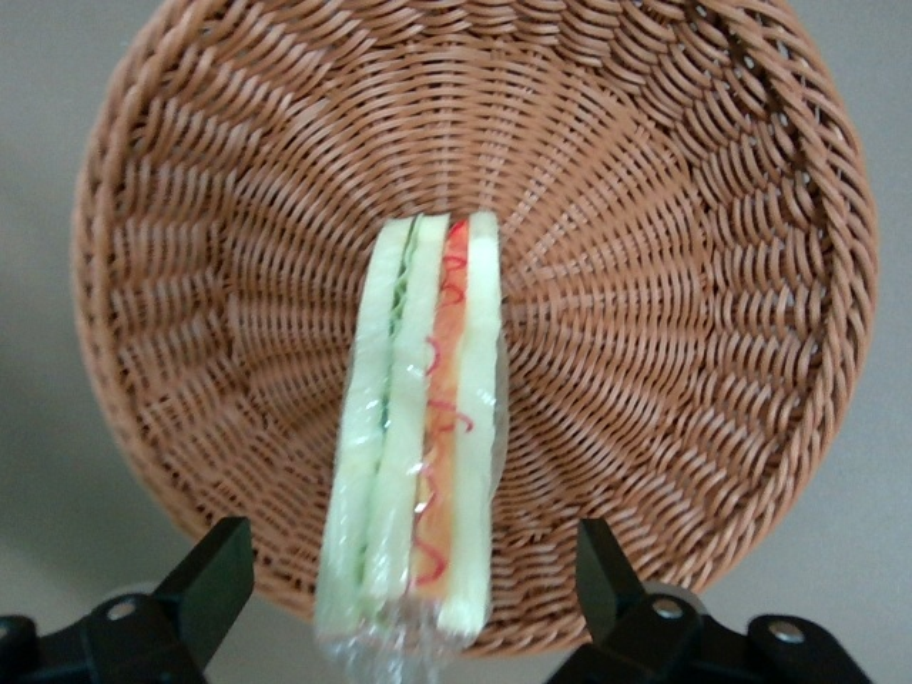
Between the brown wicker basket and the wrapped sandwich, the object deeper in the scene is the brown wicker basket.
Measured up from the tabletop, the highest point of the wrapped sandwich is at 0.128 m.
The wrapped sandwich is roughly 0.052 m across.
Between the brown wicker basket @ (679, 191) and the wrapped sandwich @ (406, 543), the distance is 0.172 m.
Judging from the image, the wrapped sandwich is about 0.152 m long.
